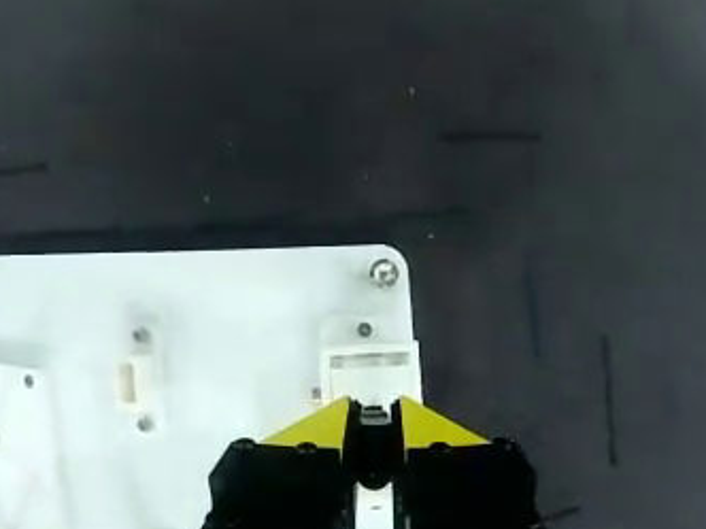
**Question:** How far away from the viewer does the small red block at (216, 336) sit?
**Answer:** The camera can't see the small red block from here.

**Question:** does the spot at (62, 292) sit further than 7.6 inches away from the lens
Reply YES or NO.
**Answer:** NO.

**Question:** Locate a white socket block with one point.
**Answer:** (373, 370)

